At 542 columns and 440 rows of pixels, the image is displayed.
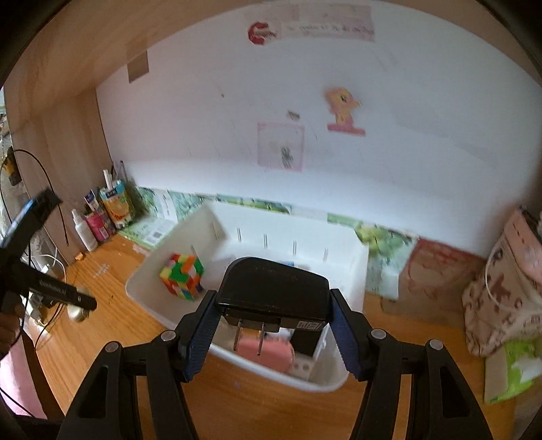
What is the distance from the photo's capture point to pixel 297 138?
10.66 inches

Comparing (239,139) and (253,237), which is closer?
(239,139)

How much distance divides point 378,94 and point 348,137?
7.6 centimetres

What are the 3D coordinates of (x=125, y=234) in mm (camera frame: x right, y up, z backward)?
(-429, 15, -494)

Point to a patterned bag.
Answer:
(501,298)

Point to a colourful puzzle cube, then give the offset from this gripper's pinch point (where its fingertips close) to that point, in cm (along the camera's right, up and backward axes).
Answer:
[183, 276], offset (-14.3, -2.1, -17.1)

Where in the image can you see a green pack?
[512,369]

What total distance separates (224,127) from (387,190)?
27.0 centimetres

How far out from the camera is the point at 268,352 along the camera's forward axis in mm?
236

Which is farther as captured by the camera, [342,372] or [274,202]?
[274,202]

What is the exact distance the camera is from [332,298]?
0.10 meters

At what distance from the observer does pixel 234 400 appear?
0.21 metres

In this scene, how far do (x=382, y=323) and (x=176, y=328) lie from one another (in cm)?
31.2

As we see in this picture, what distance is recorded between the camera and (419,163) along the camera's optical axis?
21.9 cm

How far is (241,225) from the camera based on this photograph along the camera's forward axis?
41.3 centimetres

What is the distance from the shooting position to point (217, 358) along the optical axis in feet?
0.84

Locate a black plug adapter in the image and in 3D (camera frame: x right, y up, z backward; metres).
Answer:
(274,288), at (0.000, -0.025, -0.105)

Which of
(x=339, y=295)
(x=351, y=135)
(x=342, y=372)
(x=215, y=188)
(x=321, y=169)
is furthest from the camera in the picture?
(x=215, y=188)

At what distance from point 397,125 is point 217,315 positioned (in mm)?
280

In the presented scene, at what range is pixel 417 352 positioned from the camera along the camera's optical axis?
0.202 ft

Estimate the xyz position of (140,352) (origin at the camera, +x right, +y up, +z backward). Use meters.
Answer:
(-0.054, -0.046, -0.062)

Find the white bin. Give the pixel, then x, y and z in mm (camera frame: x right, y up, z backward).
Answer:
(244,362), at (-30, -121, -179)
